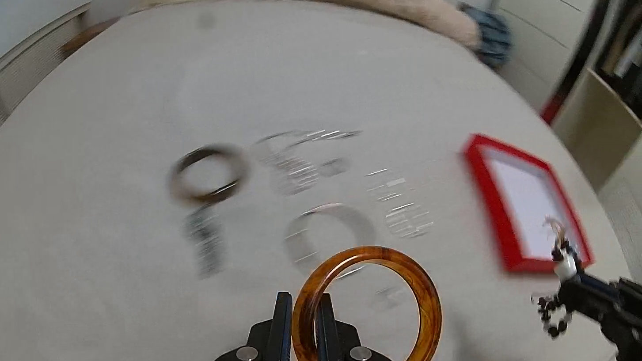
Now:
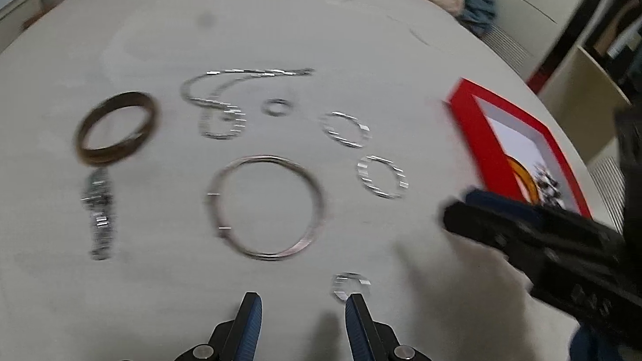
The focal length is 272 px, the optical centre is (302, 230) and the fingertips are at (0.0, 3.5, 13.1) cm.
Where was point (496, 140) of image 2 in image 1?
[502, 185]
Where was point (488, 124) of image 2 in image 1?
[494, 171]
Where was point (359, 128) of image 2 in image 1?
[398, 181]
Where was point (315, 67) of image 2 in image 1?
[363, 128]
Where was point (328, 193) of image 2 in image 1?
[378, 232]
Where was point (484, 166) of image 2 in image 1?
[490, 207]
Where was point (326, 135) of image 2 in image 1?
[375, 187]
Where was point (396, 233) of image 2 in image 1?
[423, 259]
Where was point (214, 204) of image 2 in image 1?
[295, 241]
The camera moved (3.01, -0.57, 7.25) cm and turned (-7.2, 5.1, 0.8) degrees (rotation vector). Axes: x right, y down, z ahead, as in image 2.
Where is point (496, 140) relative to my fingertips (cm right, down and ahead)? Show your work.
In image 1: (502, 185)
Lens distortion: too large to triangulate
Depth ≈ 20.1 cm
Right of the camera ≈ 18.7 cm
Down from the camera ≈ -8.6 cm
From the fingertips = (right, down, depth) - fingertips = (18.7, -8.6, 20.1) - (0.0, 3.5, 13.1) = (18.7, -12.1, 7.0) cm
Between the fingers? no
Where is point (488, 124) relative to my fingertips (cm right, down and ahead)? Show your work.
In image 1: (494, 171)
Lens distortion: too large to triangulate
Depth ≈ 21.1 cm
Right of the camera ≈ 18.7 cm
Down from the camera ≈ -10.6 cm
From the fingertips = (right, down, depth) - fingertips = (18.7, -10.6, 21.1) - (0.0, 3.5, 13.1) = (18.7, -14.1, 8.0) cm
Between the fingers? no
